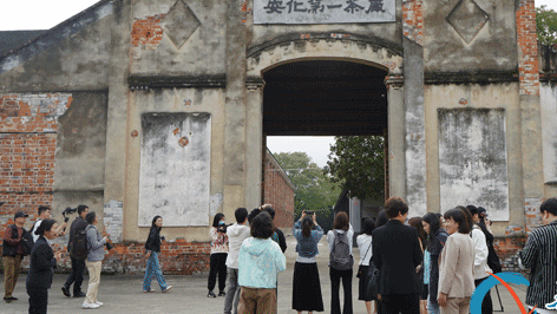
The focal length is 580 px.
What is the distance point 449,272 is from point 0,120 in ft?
42.3

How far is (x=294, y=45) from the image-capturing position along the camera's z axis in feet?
46.8

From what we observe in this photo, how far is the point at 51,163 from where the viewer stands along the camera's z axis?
14.7 metres

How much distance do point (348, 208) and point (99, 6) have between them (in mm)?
28267

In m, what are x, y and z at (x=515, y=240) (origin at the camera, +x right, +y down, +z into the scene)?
(5.48, 1.93, 13.23)

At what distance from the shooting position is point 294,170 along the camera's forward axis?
72.2m

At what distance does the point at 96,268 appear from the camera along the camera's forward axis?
10.2 meters

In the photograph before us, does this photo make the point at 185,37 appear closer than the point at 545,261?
No

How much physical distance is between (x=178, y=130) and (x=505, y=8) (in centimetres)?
856

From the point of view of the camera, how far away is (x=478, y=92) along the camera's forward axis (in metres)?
13.6

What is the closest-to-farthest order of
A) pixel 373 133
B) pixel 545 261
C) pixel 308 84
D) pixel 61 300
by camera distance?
pixel 545 261 → pixel 61 300 → pixel 308 84 → pixel 373 133

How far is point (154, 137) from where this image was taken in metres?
14.5

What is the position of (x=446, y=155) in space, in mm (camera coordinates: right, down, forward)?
(3979, -38, 13546)

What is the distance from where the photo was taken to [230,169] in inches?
556

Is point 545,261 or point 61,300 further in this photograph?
point 61,300

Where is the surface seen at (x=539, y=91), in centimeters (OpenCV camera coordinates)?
(625, -156, 1345)

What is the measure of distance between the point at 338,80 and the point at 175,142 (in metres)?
5.19

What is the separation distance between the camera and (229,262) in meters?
8.67

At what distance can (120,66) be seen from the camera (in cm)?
1473

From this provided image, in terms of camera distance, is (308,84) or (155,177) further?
(308,84)

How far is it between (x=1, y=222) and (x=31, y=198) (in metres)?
0.90

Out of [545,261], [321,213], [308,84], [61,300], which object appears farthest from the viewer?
[321,213]

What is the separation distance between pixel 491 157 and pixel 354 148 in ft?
50.8
